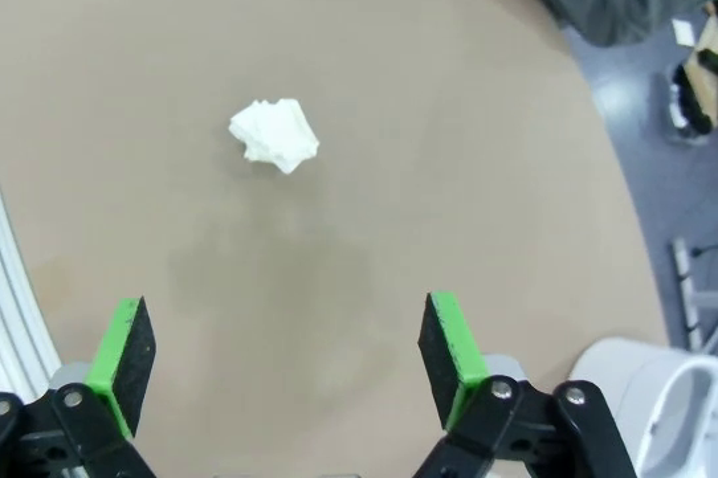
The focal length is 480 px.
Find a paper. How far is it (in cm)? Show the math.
Location: (274, 130)
Edges: (255, 100), (294, 170)
Span in pixels = √((294 − 255)² + (170 − 100)²) = 80 px
Real span ≈ 6.6 cm
Distance from the camera = focal length × real span ÷ span in pixels = 480 × 6.6 ÷ 80 = 39.6 cm
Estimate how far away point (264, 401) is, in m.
0.390
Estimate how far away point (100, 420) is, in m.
0.083
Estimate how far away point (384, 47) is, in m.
0.441
